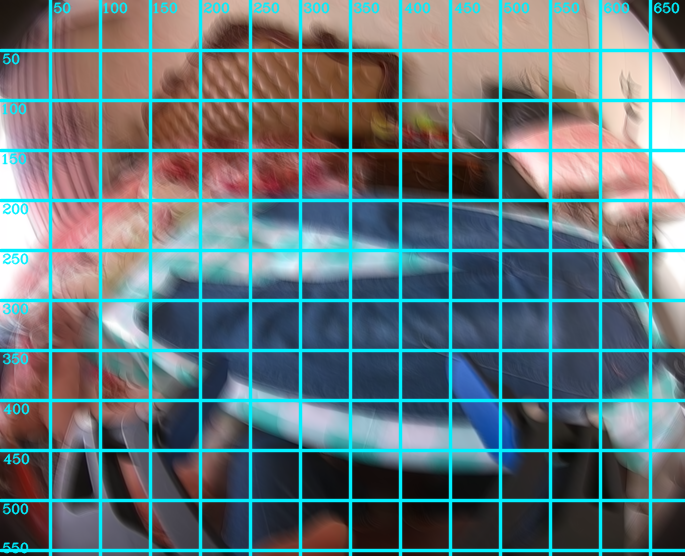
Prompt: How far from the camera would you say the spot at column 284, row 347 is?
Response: Looking through the camera, the spot at column 284, row 347 is about 31.3 cm away.

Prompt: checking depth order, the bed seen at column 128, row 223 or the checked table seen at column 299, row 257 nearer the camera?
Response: Between the bed seen at column 128, row 223 and the checked table seen at column 299, row 257, the lens is nearest to the checked table.

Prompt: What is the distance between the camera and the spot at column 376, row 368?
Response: From the viewpoint of this photo, the spot at column 376, row 368 is 28.1 cm away.

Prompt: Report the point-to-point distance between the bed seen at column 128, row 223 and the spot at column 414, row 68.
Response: The segment joining the bed seen at column 128, row 223 and the spot at column 414, row 68 has a length of 158.2 cm.

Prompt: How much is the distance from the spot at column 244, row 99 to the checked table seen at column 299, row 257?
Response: The checked table seen at column 299, row 257 lies at a distance from the spot at column 244, row 99 of about 153.3 cm.

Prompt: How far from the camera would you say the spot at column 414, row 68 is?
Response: The estimated depth of the spot at column 414, row 68 from the camera is 109.3 cm.

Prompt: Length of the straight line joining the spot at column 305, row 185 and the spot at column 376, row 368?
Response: The Euclidean distance from the spot at column 305, row 185 to the spot at column 376, row 368 measures 94.3 cm.

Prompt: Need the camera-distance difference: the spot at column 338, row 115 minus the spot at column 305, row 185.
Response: The spot at column 338, row 115 is farther from the camera than the spot at column 305, row 185 by 26.4 cm.

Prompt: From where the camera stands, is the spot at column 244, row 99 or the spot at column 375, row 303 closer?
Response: When the spot at column 244, row 99 and the spot at column 375, row 303 are compared by distance to the camera, the closer is the spot at column 375, row 303.

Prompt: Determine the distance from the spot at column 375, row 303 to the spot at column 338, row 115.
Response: The real-world distance between the spot at column 375, row 303 and the spot at column 338, row 115 is approximately 139.4 cm.

